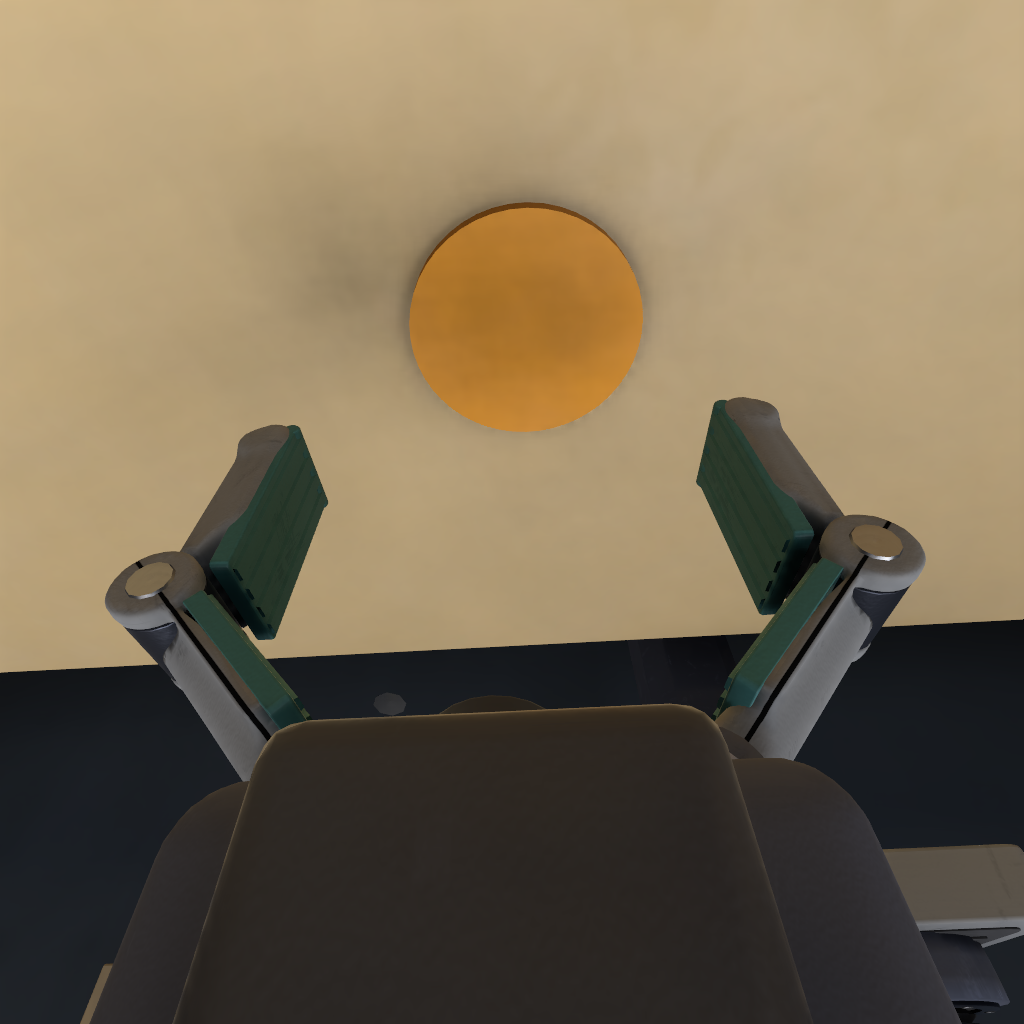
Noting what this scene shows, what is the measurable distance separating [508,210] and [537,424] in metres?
0.077

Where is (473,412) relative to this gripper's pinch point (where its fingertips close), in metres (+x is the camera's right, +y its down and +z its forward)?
(-0.014, -0.023, 0.073)

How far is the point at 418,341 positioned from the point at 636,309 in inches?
2.95

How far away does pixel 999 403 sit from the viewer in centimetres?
22.0

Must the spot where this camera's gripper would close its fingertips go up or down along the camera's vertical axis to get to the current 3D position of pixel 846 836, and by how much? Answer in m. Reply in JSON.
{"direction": "down", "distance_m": 0.044}

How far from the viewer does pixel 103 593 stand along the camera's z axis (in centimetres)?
28.7

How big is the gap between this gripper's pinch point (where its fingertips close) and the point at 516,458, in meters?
0.097

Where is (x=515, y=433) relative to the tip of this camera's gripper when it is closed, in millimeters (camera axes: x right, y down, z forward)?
(2, -17, 88)

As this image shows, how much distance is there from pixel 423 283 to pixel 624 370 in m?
0.076

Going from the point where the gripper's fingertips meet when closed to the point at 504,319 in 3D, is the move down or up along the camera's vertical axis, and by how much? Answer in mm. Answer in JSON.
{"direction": "up", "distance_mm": 50}

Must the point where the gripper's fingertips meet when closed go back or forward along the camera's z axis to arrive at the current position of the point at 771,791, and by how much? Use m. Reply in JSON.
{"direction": "back", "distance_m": 0.084}

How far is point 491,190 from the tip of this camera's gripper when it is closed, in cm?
8.6

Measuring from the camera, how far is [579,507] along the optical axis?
0.831ft

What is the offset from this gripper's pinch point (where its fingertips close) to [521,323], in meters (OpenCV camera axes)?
(0.004, -0.049, 0.050)

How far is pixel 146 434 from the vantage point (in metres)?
0.219

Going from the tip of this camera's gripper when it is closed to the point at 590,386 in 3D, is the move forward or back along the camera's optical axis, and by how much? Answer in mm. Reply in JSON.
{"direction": "forward", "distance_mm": 67}

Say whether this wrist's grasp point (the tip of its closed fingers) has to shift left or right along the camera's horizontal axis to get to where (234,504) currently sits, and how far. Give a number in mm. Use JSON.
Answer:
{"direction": "left", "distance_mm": 53}

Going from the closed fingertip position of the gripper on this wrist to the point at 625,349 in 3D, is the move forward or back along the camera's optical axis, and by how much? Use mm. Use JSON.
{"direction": "forward", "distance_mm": 57}

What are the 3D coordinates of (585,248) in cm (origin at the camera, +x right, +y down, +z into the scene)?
(2.3, -8.2, 16.9)

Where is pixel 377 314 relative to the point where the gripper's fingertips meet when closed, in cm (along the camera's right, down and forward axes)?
(-4.5, -5.3, 5.2)
